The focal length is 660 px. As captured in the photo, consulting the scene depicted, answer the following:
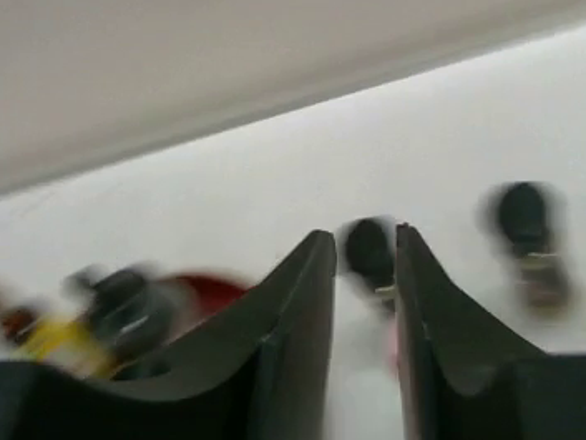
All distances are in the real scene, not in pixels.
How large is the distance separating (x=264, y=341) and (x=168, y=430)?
3.9 centimetres

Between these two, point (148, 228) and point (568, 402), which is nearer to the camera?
point (568, 402)

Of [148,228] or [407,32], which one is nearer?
[407,32]

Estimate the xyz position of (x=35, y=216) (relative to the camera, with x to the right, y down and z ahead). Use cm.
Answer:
(-28.0, -0.6, 76.4)

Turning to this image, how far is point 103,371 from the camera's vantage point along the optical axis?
0.466 m

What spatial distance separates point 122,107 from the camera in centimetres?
73.2

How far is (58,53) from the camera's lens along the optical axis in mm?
672

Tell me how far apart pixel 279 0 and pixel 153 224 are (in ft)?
0.817

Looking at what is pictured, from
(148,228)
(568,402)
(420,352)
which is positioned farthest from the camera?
(148,228)

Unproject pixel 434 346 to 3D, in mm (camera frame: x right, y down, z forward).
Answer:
(18, 16, 81)

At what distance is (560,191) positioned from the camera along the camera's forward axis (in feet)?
1.547

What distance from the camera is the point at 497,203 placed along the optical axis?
1.210ft

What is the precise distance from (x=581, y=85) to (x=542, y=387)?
1.802 ft

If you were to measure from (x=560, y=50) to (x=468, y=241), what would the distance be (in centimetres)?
20.9

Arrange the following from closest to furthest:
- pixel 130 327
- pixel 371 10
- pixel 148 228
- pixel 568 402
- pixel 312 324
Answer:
pixel 568 402 → pixel 312 324 → pixel 130 327 → pixel 371 10 → pixel 148 228

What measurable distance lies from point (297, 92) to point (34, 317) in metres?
0.333

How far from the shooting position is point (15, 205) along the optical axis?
0.796 metres

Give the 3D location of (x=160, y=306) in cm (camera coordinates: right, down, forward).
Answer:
(-8.2, 5.3, 43.4)

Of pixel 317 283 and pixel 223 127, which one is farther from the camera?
pixel 223 127

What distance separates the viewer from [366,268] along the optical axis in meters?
0.388

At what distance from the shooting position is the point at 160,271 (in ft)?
2.042

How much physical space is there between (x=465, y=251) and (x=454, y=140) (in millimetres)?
114

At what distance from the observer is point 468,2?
0.565 meters
